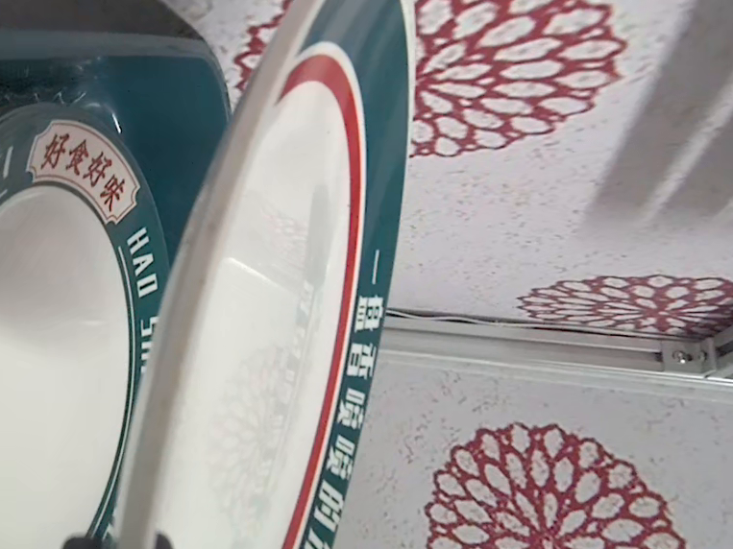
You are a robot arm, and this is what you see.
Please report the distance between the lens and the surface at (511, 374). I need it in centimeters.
79
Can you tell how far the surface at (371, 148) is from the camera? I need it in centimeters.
19
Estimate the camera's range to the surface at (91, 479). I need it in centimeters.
26
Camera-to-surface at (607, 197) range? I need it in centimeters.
47
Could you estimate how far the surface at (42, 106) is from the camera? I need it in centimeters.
18
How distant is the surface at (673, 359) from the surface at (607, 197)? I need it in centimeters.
33
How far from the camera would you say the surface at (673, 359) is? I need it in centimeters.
75
